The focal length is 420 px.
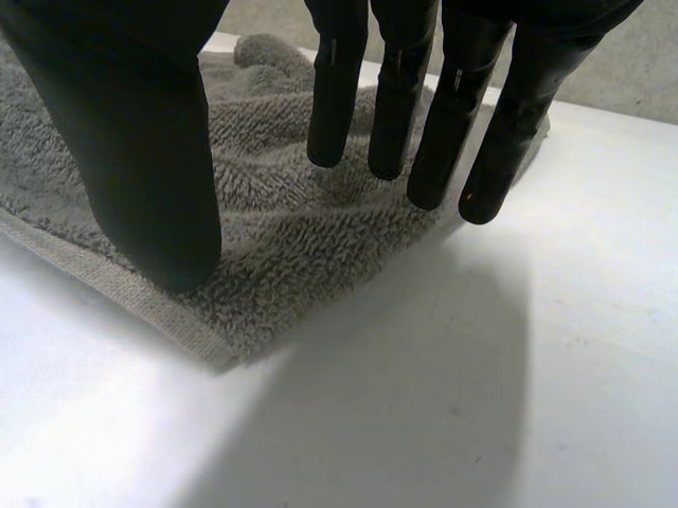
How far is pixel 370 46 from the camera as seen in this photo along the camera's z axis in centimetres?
65.7

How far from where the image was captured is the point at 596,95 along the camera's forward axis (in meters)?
0.562

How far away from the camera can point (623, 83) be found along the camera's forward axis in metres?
0.544

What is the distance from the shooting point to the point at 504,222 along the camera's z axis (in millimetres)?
345

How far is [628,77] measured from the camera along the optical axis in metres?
0.540

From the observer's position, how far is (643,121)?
54.2 cm
